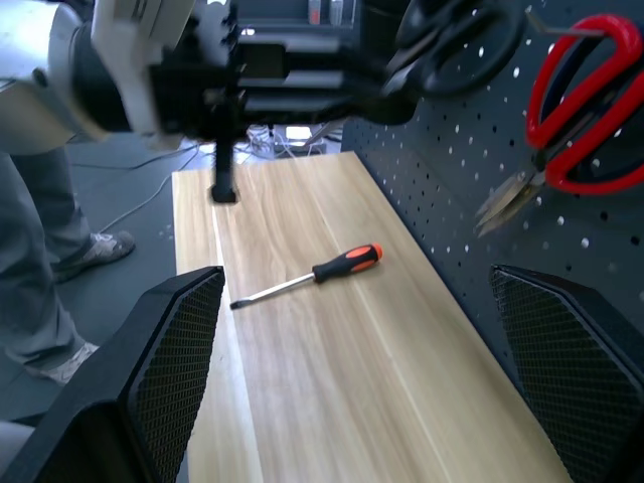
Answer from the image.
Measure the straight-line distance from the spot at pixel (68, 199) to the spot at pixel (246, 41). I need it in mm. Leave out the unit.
1133

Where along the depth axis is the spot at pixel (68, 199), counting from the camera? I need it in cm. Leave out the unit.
109.5

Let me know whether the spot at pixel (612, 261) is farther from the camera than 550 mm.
no

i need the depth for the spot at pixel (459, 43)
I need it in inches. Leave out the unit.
6.2

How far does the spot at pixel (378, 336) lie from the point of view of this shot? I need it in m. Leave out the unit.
0.395

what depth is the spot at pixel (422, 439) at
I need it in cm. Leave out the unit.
32.3

